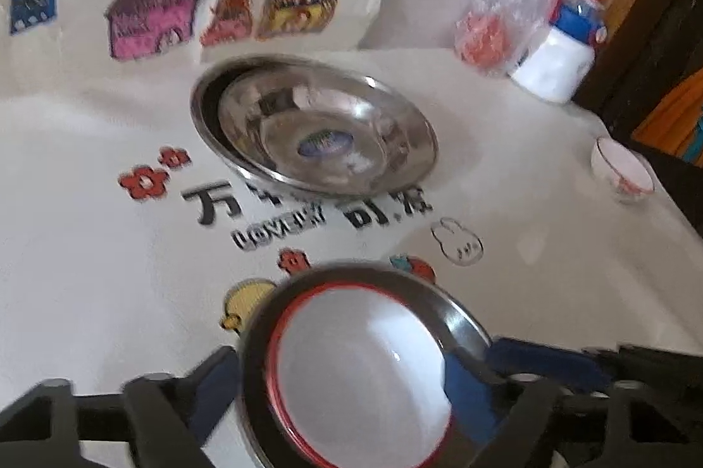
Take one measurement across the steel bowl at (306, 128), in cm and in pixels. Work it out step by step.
Physical size: about 17.5 cm
Edge pixels: (191, 103), (436, 156)
Size in the image = sqrt((436 - 191)^2 + (156 - 103)^2) = 251 px
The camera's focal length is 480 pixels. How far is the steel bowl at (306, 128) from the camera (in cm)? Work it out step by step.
Depth = focal length * physical size / size in the image = 480 * 17.5 / 251 = 33.5 cm
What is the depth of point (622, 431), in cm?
6.9
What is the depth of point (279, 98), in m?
0.356
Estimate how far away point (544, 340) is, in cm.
30.4
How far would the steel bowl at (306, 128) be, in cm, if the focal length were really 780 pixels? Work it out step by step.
Depth = focal length * physical size / size in the image = 780 * 17.5 / 251 = 54.4 cm
